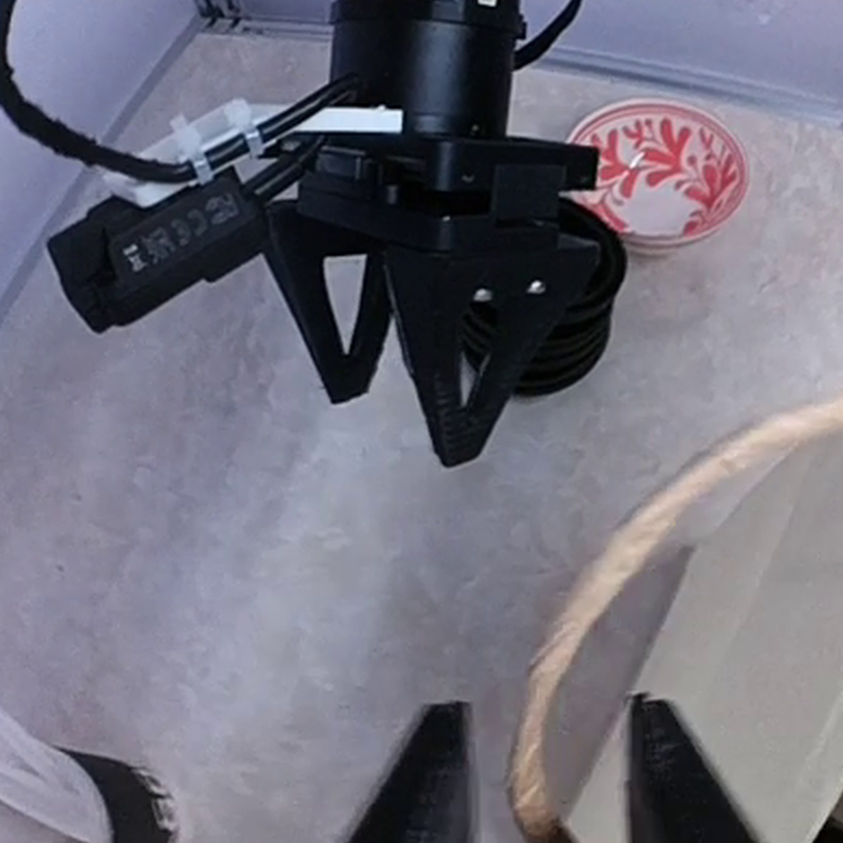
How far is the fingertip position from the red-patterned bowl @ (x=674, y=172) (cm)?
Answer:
44.9
